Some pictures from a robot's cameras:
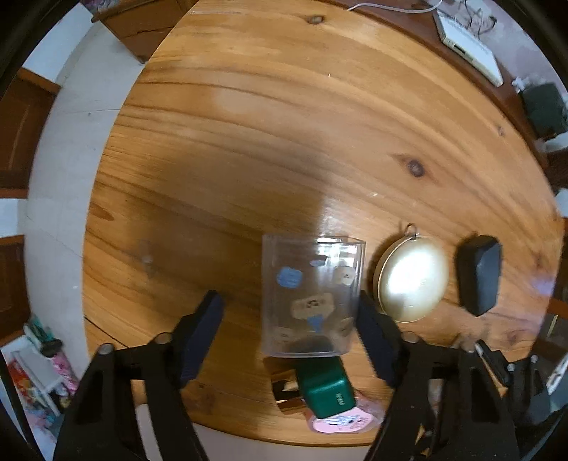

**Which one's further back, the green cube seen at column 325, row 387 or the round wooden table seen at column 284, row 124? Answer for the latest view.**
round wooden table

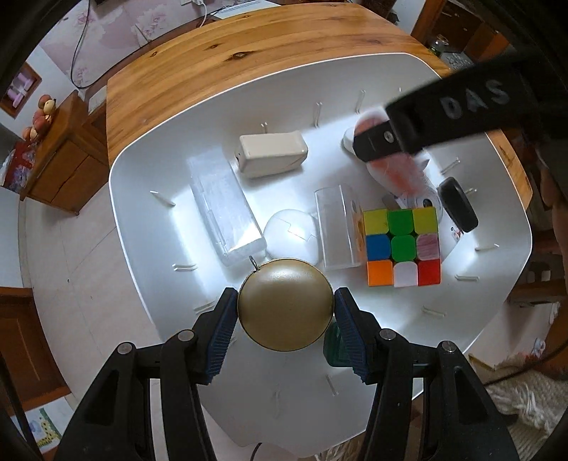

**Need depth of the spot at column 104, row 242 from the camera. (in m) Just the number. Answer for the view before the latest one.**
0.111

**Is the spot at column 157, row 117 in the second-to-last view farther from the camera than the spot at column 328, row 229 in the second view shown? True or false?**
False

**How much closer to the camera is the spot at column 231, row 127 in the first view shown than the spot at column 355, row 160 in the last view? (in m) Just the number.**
0.091

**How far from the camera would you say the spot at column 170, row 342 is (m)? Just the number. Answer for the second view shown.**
0.067

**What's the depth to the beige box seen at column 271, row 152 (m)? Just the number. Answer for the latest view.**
0.157

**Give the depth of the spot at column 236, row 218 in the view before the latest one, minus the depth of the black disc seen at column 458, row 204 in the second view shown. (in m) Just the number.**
-0.047

